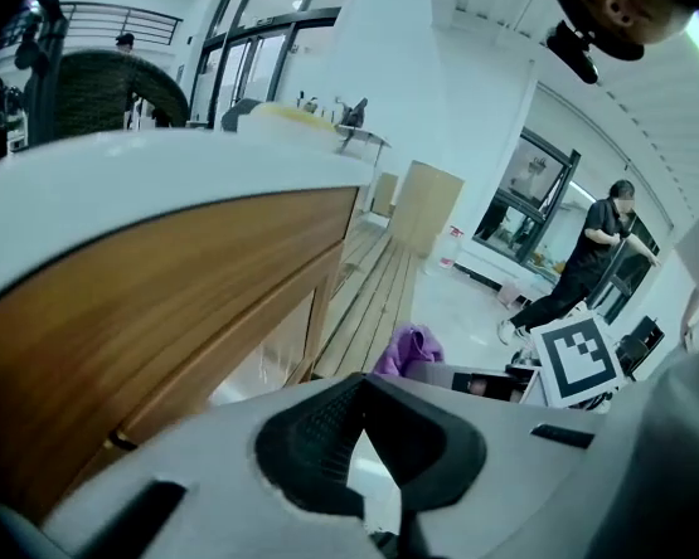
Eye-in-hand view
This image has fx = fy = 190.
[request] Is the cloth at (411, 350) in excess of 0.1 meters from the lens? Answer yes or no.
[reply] yes
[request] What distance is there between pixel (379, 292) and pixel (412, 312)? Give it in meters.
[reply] 0.28 meters
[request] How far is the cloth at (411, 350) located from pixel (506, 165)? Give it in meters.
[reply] 2.47 meters
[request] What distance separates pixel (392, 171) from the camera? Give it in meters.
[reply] 1.95 meters
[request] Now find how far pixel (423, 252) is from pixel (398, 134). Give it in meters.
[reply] 1.39 meters
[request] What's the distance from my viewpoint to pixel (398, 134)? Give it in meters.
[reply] 1.75 meters
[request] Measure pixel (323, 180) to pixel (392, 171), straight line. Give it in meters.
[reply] 2.21 meters
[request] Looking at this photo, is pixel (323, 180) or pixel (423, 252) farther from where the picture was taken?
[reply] pixel (423, 252)
